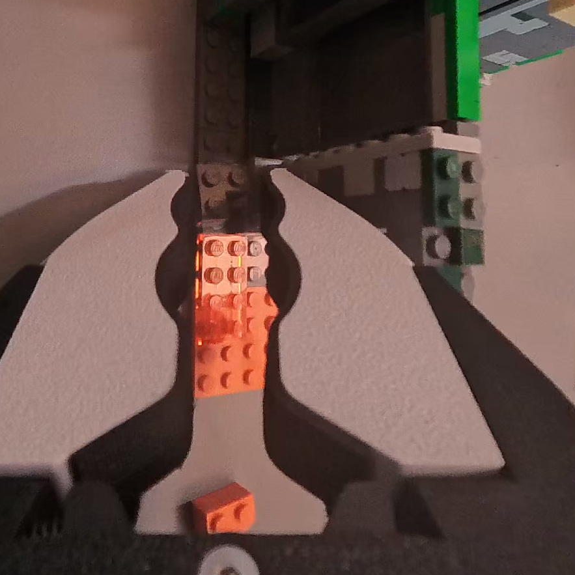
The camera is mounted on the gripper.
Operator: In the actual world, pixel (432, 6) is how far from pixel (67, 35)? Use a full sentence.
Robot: The real-world distance between pixel (432, 6) and pixel (67, 35) is approximately 0.093 m.
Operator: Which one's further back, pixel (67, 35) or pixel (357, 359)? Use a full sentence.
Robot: Comparing pixel (67, 35) with pixel (357, 359), the object at greater depth is pixel (67, 35).
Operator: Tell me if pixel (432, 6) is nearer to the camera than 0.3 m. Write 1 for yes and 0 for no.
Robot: 1
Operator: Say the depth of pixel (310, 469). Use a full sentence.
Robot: The picture puts pixel (310, 469) at a depth of 0.078 m.
